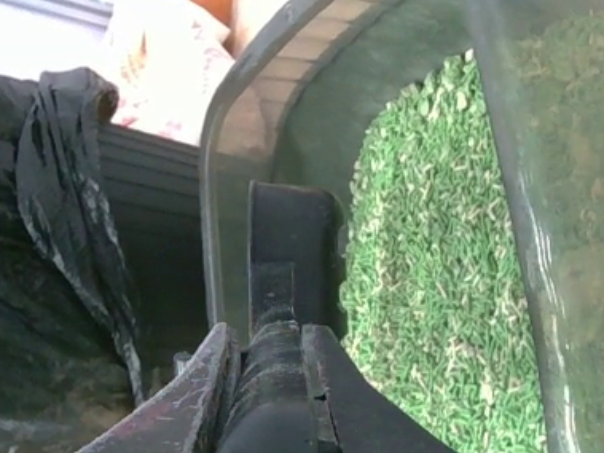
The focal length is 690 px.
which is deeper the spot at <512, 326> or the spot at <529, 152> spot at <512, 326>
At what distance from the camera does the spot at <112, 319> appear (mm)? 369
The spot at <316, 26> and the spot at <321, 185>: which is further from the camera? spot at <321, 185>
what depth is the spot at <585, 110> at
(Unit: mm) 172
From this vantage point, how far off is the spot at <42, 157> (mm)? 364
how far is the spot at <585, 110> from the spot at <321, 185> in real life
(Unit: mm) 237
